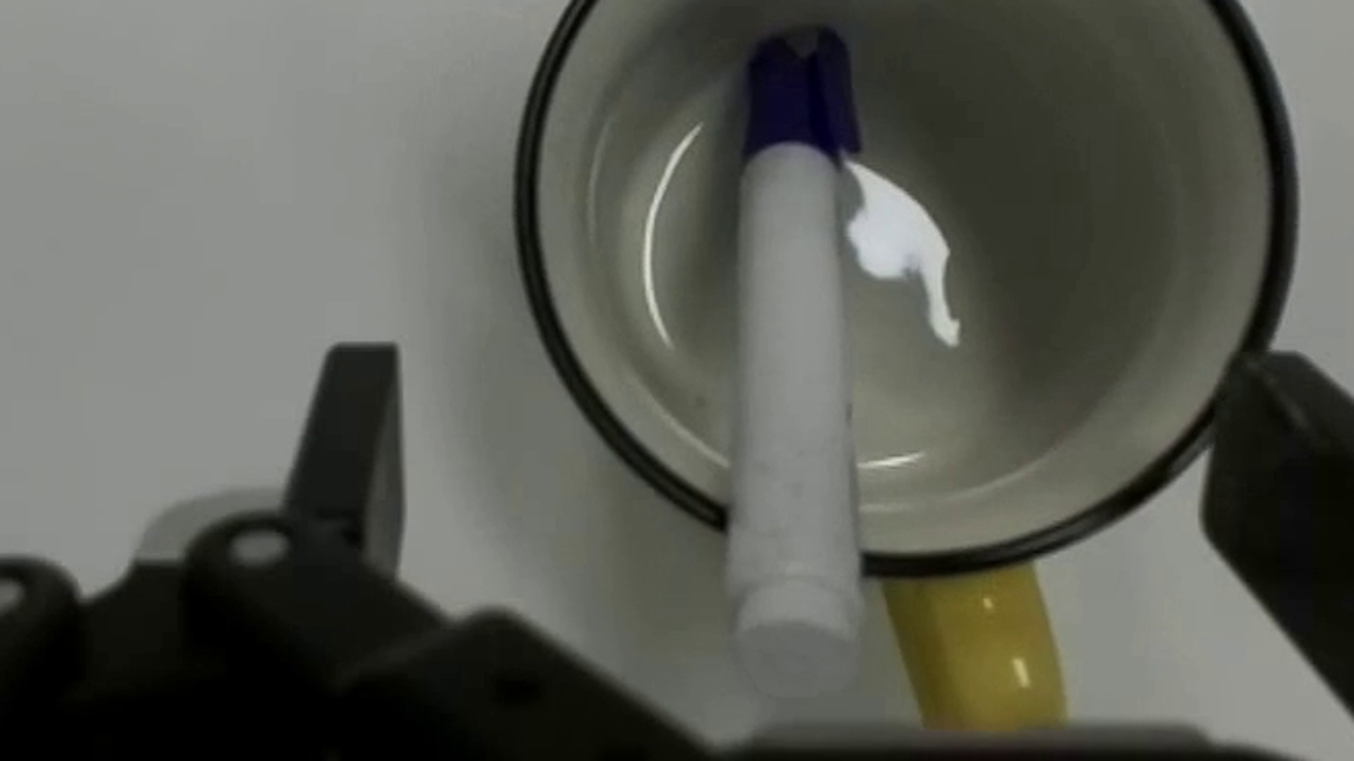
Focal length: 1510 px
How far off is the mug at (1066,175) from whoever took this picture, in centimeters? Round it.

23 centimeters

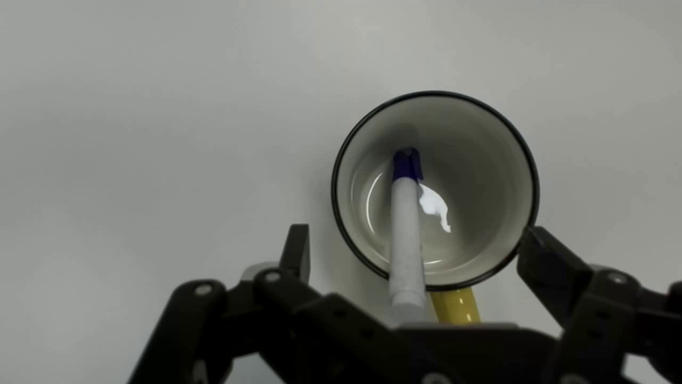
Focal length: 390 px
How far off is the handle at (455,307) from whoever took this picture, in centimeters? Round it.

18 centimeters

